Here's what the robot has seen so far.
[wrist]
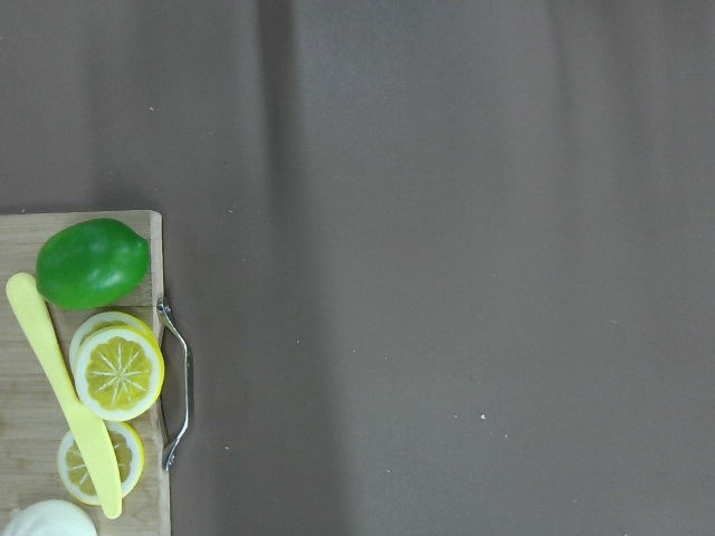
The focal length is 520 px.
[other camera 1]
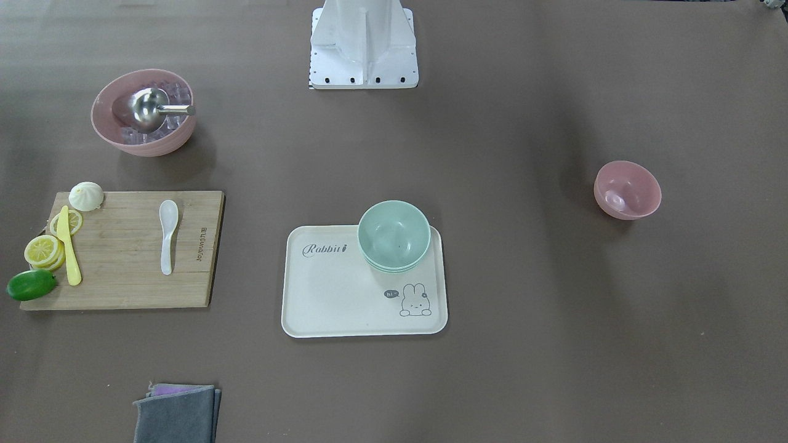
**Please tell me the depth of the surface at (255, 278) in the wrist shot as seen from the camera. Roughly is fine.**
36 centimetres

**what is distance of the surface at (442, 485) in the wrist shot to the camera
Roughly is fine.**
35 centimetres

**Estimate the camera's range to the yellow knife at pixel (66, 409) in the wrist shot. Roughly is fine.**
34 centimetres

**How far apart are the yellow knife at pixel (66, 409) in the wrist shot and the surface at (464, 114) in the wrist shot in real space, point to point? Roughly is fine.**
33 centimetres

